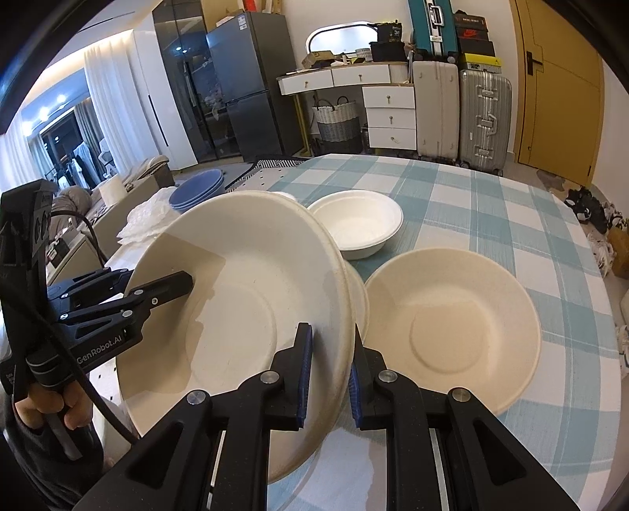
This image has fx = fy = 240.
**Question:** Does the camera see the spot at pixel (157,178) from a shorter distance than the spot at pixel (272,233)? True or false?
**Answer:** False

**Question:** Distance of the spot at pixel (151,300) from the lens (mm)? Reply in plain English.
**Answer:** The distance from the camera to the spot at pixel (151,300) is 149 millimeters.

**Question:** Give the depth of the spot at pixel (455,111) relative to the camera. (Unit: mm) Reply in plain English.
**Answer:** In this image, the depth of the spot at pixel (455,111) is roughly 1200 millimeters.

